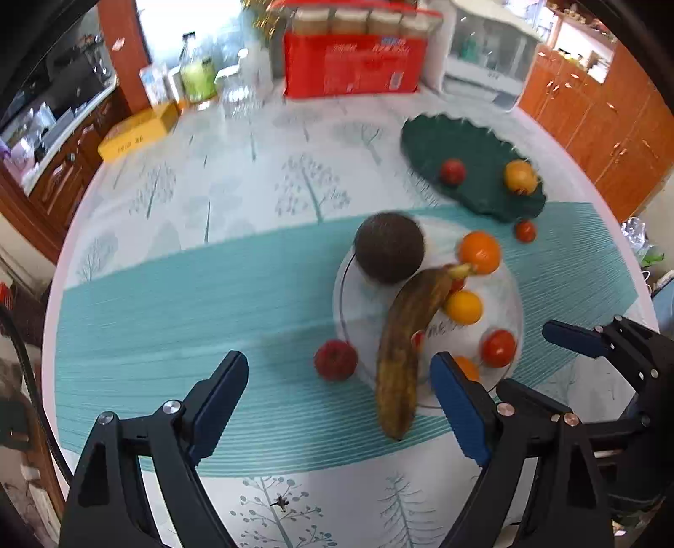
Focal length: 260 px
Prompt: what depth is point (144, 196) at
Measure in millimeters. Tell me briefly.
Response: That's 292 millimeters.

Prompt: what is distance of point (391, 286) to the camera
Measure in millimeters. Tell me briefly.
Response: About 236 millimeters.

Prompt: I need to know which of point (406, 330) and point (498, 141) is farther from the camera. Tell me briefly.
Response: Farther: point (498, 141)

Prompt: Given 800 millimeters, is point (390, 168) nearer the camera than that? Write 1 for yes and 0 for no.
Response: 1

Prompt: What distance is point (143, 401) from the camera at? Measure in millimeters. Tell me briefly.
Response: The depth is 178 millimeters.

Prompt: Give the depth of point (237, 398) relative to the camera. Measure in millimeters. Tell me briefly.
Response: 98 millimeters.

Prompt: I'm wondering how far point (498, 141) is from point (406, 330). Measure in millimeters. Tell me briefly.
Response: Approximately 400 millimeters.

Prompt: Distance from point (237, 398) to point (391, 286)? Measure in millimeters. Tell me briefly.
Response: Close to 173 millimeters.

